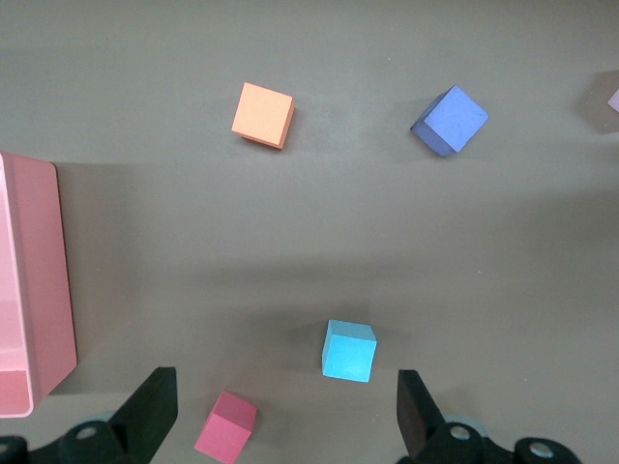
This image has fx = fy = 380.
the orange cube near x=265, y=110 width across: 2.5 in
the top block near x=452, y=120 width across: 2.9 in
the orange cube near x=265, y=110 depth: 17.4 in
